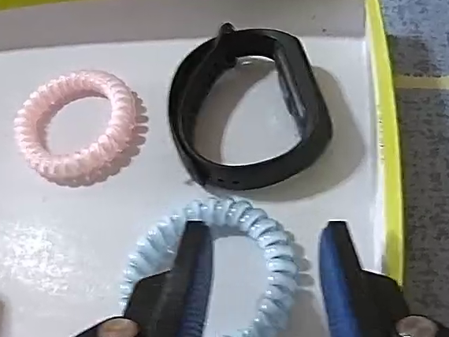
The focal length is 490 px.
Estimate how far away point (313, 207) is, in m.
0.153
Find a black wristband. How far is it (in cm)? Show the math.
Position in the image: (228, 46)
Opposite edges: (171, 133), (315, 78)
Span in pixels = sqrt((315 - 171)**2 + (133 - 78)**2) = 154 px
Physical span ~ 5.2 cm
Depth = focal length * physical span / span in pixels = 490 * 5.2 / 154 = 16.5 cm
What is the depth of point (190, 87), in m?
0.171
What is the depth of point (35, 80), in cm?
20.7
